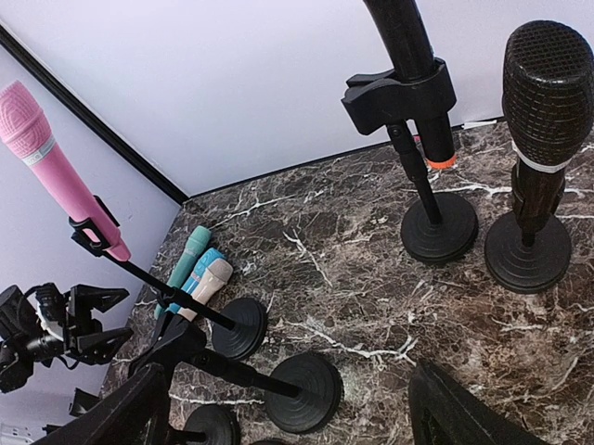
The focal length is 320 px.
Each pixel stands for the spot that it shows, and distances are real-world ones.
* **est. distance point (x=117, y=192) to point (x=126, y=336):** 0.58 metres
* **dist point (x=534, y=54) to point (x=344, y=16):** 0.41 metres
* **point (x=191, y=194) distance from viewpoint:** 0.97 metres
* **foreground pick, point (x=126, y=336) vs point (x=24, y=120):** point (x=24, y=120)
* **est. distance point (x=355, y=234) to point (x=191, y=194):** 0.64 metres
* **sensor-to-point (x=344, y=16) distance:** 0.41 metres
* **closer to camera (point (x=355, y=234) vs point (x=117, y=192)):** point (x=355, y=234)
* **point (x=534, y=54) observed depth:** 0.08 metres
